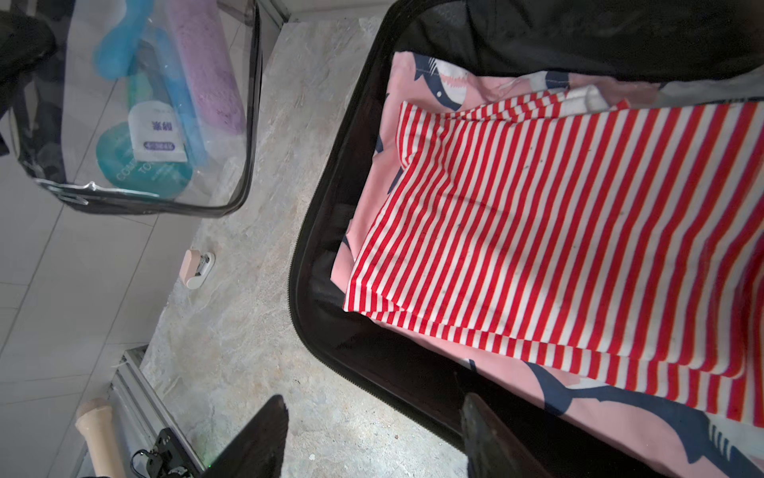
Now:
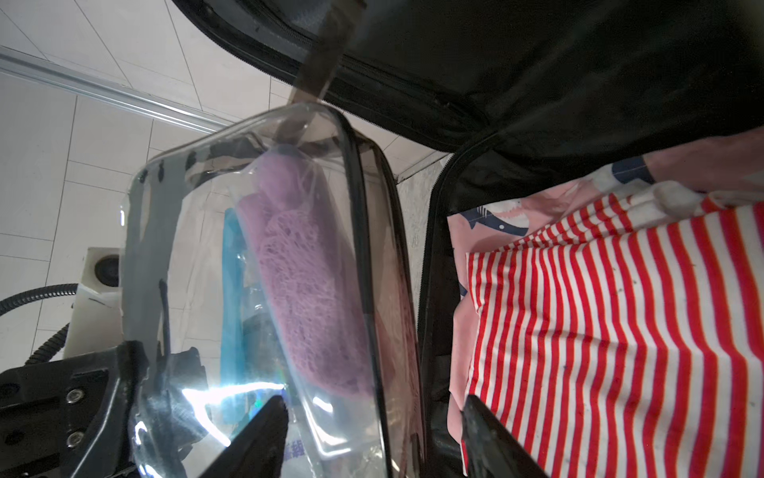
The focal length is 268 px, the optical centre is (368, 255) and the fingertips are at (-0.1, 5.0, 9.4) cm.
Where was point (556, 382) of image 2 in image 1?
[449, 235]
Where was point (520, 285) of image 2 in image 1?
[445, 148]
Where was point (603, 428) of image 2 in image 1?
[477, 268]
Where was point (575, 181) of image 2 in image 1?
[511, 78]
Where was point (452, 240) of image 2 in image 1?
[390, 84]
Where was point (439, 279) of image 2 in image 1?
[364, 121]
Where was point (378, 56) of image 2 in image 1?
out of view
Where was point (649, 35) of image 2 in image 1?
out of view
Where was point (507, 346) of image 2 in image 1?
[421, 199]
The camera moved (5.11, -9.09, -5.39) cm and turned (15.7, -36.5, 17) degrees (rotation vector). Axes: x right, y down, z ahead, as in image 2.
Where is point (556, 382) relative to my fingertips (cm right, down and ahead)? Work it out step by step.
Match in image 1: (449, 235)
Lens distortion: small
Without the rotation = (449, 235) rotated by (-15.7, 36.5, -17) degrees = (721, 248)
Shift in x = 721 − 556 = 165 px
Pixels from centre = 721 − 368 = 353 px
Depth = (focal length × move right − pixels from centre × move ahead) / shift = (268 × 5.11 − 353 × (-5.39)) / 165 = (1369.48 − (-1902.67)) / 165 = 3272.15 / 165 = 19.8 cm
Right of the camera ≈ 13.9 cm
Down from the camera ≈ 8.8 cm
From the fingertips = (right, down, depth) − fingertips = (13.9, 8.8, 19.8) − (-0.1, 5.0, 9.4) = (14.0, 3.8, 10.4) cm
Between the fingers? no
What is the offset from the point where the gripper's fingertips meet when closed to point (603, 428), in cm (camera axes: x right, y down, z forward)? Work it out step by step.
Match in image 1: (477, 268)
Lens distortion: small
Without the rotation = (477, 268) rotated by (-15.7, 36.5, -17) degrees = (838, 285)
Shift in x = 838 − 603 = 235 px
Pixels from centre = 838 − 368 = 470 px
Depth = (focal length × move right − pixels from centre × move ahead) / shift = (268 × 5.11 − 470 × (-5.39)) / 235 = (1369.48 − (-2533.3)) / 235 = 3902.78 / 235 = 16.6 cm
Right of the camera ≈ 14.7 cm
Down from the camera ≈ 10.0 cm
From the fingertips = (right, down, depth) − fingertips = (14.7, 10.0, 16.6) − (-0.1, 5.0, 9.4) = (14.8, 5.0, 7.2) cm
Between the fingers? no
